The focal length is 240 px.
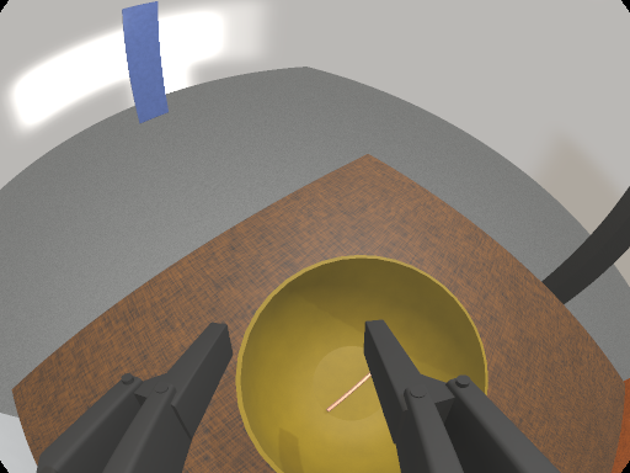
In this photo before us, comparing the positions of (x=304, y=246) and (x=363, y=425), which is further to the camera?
(x=304, y=246)

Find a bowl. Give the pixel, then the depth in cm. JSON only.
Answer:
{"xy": [327, 361], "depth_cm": 20.2}

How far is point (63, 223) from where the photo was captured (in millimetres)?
1194

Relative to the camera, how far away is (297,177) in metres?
1.780

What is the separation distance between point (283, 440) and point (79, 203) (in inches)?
93.90

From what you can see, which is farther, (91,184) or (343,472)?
(91,184)

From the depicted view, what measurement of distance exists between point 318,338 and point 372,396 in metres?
0.077

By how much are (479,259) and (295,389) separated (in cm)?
31.9

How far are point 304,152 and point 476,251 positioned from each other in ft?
6.291

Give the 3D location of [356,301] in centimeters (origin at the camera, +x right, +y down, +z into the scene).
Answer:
(3.8, 6.0, 21.7)

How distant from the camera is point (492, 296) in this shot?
271 millimetres

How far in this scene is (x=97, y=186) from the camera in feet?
4.917

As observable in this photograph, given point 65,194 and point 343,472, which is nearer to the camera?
point 343,472

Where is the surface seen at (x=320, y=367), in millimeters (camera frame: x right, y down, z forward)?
(5, 120, 198)

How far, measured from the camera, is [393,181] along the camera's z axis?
0.407 metres

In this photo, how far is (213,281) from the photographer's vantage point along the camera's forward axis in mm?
244

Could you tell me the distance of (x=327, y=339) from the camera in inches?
8.39

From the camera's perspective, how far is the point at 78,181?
4.976 feet
